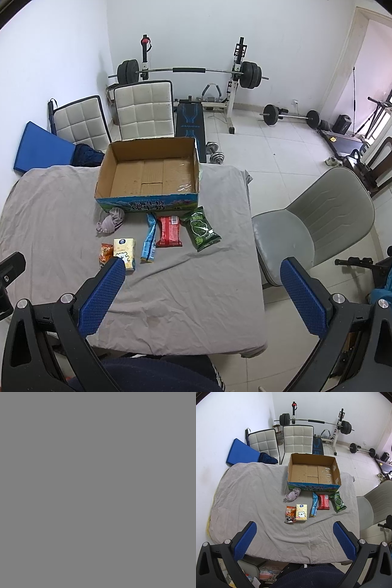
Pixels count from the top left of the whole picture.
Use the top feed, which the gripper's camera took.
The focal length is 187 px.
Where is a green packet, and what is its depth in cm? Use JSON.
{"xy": [201, 227], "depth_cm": 55.2}
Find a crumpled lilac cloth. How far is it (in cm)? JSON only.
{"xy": [110, 221], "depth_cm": 53.1}
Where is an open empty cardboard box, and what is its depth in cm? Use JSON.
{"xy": [146, 174], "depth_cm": 67.2}
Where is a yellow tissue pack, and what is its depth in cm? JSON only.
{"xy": [126, 253], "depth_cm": 48.1}
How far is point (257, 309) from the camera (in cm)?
46.3
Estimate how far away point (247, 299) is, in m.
0.476
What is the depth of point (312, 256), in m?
0.847
